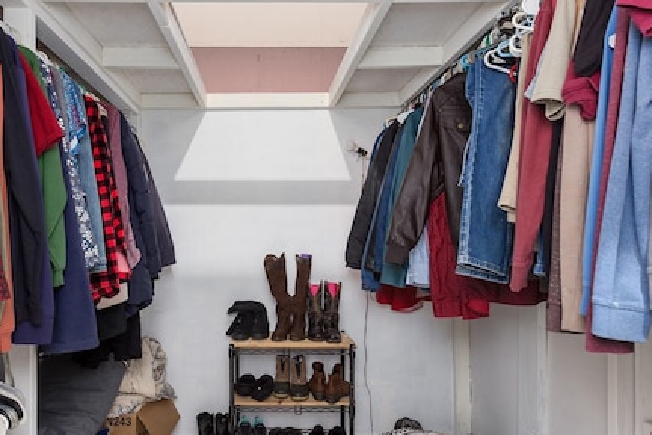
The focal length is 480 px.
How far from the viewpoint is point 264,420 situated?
2.61m

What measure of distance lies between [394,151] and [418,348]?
1.33 meters

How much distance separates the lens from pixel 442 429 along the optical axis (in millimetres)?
2730

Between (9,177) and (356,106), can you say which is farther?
(356,106)

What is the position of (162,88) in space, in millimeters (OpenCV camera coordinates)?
(-884, -691, 2547)

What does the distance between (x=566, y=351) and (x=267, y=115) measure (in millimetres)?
1858

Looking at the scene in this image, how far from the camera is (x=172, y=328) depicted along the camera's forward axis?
104 inches

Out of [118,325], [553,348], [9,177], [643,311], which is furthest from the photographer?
[553,348]

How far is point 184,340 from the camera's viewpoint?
2631 mm

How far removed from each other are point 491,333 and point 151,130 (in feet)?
6.90

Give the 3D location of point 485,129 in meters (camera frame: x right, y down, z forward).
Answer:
(0.40, -0.23, 1.31)

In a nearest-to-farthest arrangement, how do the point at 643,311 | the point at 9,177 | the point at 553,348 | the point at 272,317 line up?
the point at 643,311 < the point at 9,177 < the point at 553,348 < the point at 272,317

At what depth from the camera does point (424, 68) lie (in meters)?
2.34

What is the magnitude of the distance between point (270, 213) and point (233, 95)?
0.69m

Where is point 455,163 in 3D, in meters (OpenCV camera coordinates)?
(0.38, -0.16, 1.49)

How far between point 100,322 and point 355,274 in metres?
1.55

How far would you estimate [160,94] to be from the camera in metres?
2.65

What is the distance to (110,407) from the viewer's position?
6.37 feet

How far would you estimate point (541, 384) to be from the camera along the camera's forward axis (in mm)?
1956

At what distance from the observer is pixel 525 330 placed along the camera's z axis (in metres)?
2.09

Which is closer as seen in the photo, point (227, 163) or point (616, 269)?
point (616, 269)

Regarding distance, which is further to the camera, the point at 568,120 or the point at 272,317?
the point at 272,317

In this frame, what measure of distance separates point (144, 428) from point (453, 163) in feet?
5.96
